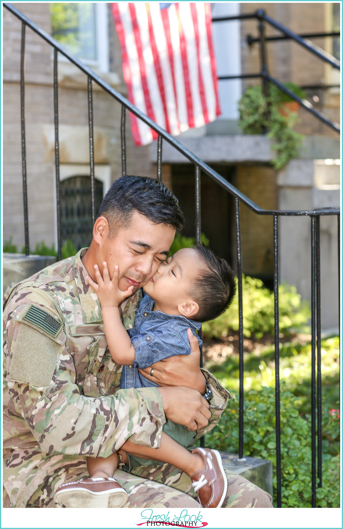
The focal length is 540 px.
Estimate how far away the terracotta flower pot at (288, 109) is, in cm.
709.8
